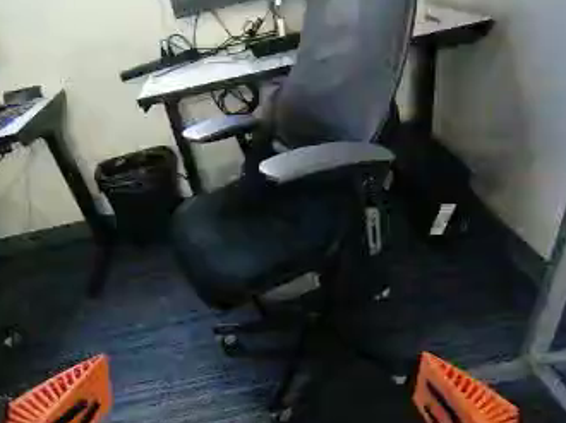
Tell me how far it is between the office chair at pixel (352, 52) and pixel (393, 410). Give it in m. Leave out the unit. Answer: 0.92
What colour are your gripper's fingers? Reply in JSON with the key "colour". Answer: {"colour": "orange"}
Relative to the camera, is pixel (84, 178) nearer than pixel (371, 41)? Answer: Nope
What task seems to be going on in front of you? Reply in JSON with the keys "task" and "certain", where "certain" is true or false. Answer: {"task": "unclear; the open gripper is facing a chair by a desk and isn't holding anything", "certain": false}
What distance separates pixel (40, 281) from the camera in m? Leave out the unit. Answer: 1.91
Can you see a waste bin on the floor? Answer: Yes, beside the desk.
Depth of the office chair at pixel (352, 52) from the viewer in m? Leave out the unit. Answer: 0.95
